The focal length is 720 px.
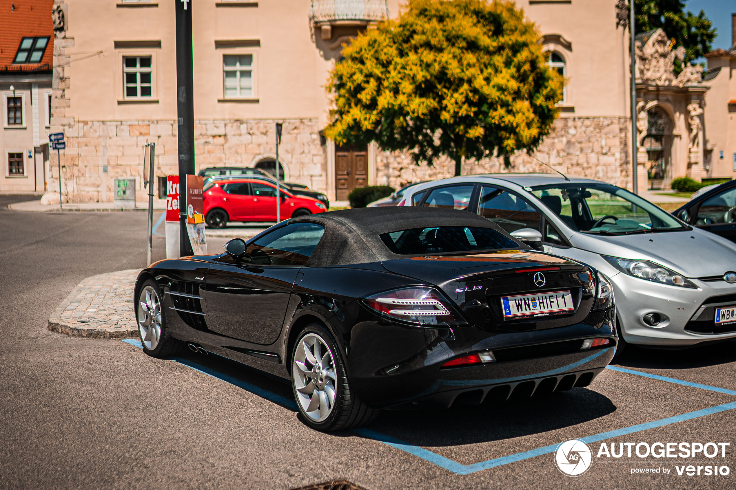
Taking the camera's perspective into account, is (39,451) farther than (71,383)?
No

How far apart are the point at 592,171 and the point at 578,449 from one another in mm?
32445

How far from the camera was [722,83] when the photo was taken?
55188 millimetres

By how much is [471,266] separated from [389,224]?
82 centimetres

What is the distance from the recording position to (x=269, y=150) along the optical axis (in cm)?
3300

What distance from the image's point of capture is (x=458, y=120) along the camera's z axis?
69.8 feet

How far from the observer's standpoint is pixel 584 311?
14.2ft

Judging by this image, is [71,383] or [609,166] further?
[609,166]

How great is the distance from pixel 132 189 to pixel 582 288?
28962 millimetres

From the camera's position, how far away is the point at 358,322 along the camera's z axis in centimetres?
400

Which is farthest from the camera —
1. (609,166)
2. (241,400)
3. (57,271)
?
(609,166)

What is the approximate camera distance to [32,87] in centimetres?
5019

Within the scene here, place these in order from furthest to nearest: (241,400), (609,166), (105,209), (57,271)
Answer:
(609,166)
(105,209)
(57,271)
(241,400)

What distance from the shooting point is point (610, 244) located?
6117 mm

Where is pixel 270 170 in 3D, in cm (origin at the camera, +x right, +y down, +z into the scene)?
(-455, -351, 3356)

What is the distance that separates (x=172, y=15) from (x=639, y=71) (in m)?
23.9

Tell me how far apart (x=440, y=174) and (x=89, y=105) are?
16.6 meters

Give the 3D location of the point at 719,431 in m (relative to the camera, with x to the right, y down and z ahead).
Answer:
(2.07, 1.10, 4.22)

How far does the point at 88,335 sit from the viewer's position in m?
7.35

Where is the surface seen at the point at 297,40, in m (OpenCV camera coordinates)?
(-3.25, -9.44, 33.00)

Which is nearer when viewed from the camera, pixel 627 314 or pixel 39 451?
pixel 39 451

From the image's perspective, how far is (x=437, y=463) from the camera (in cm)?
376

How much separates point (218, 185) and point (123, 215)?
637cm
